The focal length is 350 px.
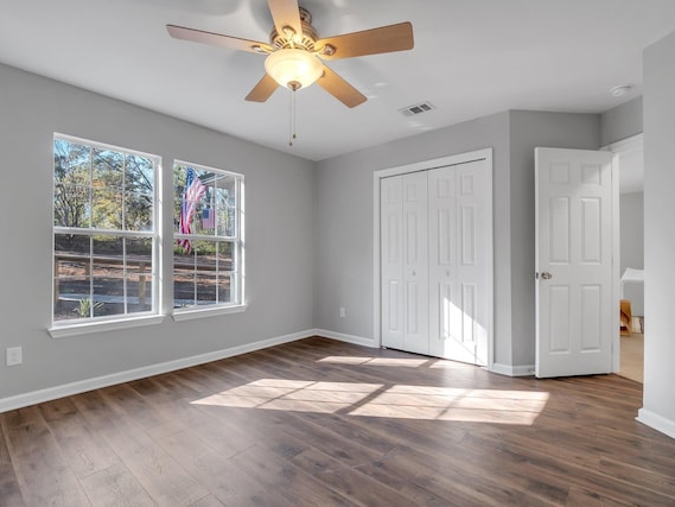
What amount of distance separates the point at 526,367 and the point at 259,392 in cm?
253

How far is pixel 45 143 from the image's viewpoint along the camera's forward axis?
2809mm

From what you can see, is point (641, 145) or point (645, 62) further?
point (641, 145)

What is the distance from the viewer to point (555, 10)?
2019 millimetres

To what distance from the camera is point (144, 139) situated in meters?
3.38

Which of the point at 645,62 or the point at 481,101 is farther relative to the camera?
the point at 481,101

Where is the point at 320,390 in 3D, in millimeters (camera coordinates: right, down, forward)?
(-142, 1192, 3027)

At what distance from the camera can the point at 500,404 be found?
269 centimetres

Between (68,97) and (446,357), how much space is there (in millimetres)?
4369

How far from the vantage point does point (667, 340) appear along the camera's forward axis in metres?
2.26

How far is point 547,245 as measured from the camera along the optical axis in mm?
3251

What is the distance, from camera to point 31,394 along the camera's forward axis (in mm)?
2700

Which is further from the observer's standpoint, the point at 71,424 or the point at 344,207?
the point at 344,207

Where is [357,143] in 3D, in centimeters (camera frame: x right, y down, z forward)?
(26, -140, 437)

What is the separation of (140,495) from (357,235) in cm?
353

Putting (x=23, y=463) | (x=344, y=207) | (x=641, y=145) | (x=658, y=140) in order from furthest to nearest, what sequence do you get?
(x=344, y=207), (x=641, y=145), (x=658, y=140), (x=23, y=463)

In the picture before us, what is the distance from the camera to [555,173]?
10.7 feet

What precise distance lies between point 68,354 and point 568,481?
361 cm

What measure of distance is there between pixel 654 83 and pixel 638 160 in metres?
2.96

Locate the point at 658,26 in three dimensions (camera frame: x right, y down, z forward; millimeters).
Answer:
(2043, -1439, 2178)

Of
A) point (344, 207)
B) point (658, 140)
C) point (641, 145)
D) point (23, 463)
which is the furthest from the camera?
point (344, 207)

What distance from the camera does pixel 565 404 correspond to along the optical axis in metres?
2.68

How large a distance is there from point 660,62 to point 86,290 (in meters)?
4.73
